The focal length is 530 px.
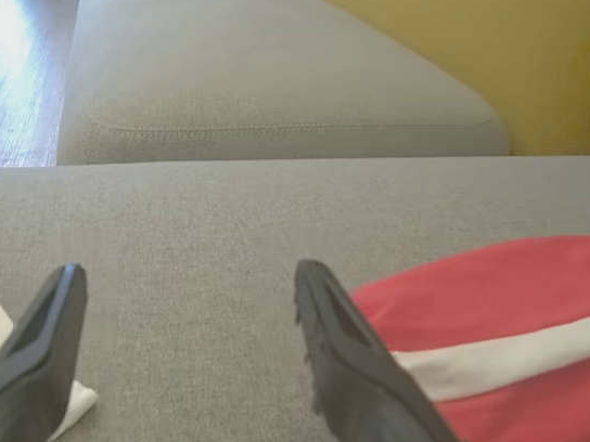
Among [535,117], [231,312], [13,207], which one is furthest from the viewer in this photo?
[535,117]

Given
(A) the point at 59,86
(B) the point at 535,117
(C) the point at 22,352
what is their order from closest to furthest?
(C) the point at 22,352, (B) the point at 535,117, (A) the point at 59,86

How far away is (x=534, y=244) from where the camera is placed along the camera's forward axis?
27.6cm

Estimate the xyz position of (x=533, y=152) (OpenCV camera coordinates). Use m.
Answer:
(0.307, -0.090, 0.769)

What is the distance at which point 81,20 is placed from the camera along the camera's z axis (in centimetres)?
98.4

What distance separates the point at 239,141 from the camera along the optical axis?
608 millimetres

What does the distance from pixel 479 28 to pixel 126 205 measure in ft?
2.220

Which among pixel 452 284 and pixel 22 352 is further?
pixel 452 284

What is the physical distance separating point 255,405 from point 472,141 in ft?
1.897

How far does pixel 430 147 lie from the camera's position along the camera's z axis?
694mm

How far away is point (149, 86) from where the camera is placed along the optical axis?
627 mm

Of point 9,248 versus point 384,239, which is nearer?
point 9,248

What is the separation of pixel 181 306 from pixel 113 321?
36 millimetres

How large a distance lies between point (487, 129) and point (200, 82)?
37.5 cm

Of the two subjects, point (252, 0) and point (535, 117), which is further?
point (252, 0)

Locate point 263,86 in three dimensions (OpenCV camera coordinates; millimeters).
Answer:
(-40, -166, 661)

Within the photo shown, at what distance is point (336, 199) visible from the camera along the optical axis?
0.396 meters

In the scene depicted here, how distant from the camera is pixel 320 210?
14.83 inches

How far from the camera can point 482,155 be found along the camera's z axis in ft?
2.413

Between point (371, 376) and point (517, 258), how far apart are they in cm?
20.3

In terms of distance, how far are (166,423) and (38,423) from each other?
0.151 m

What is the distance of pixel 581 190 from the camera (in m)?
0.455

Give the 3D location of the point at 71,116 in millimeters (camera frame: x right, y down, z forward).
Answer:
(-272, -130, 614)
